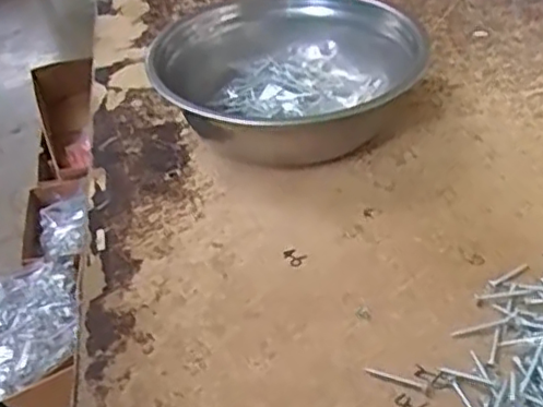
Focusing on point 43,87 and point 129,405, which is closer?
point 129,405

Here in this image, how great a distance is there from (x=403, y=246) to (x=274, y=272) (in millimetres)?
84

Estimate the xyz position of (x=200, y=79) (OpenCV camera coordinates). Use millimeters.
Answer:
(-58, -101, 562)

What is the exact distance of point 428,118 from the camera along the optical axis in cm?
54.9

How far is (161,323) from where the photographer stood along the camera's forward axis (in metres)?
0.41

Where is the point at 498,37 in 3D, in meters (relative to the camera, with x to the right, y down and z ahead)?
(0.212, -0.155, 0.648)

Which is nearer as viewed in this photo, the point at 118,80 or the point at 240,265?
the point at 240,265

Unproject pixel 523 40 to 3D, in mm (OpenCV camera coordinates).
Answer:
(232, -150, 639)

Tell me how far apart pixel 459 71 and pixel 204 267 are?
307mm

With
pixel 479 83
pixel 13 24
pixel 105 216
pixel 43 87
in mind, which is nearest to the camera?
pixel 105 216

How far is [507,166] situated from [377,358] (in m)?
0.20

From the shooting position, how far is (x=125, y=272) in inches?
17.22

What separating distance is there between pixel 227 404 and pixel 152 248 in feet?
0.43

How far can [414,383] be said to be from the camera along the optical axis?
1.196ft

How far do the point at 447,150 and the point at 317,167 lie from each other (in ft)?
0.32

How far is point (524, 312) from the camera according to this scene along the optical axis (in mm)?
390

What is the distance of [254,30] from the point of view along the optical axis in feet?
1.92

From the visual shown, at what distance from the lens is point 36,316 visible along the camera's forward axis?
4.215ft

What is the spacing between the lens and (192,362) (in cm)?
38.4

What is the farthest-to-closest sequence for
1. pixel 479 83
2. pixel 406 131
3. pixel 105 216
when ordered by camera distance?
pixel 479 83, pixel 406 131, pixel 105 216

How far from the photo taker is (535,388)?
342mm

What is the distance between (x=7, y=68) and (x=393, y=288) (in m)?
2.32

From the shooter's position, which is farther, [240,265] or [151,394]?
[240,265]
